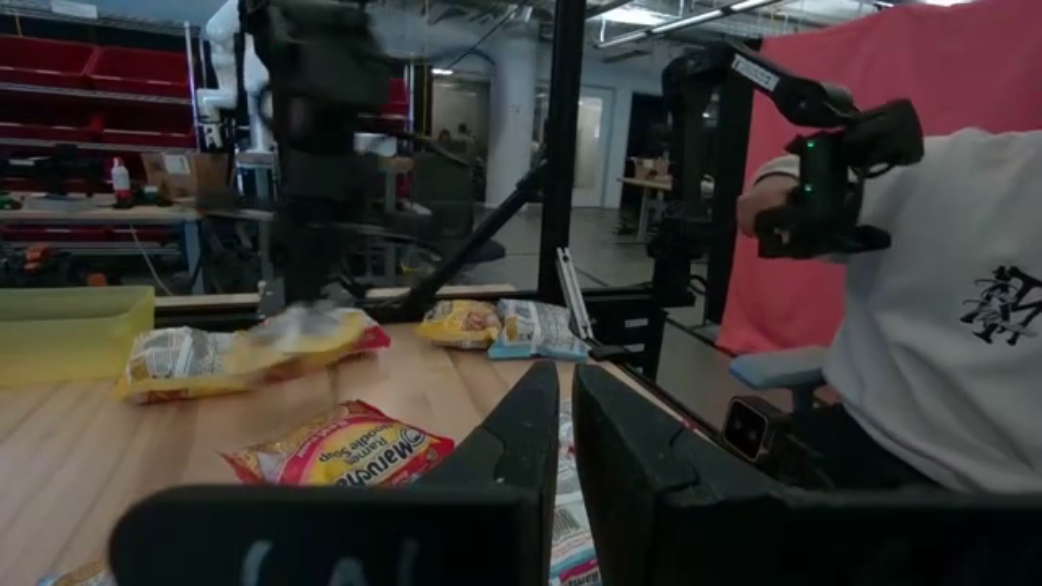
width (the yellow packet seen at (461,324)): 10 cm
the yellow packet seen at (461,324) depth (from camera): 69 cm
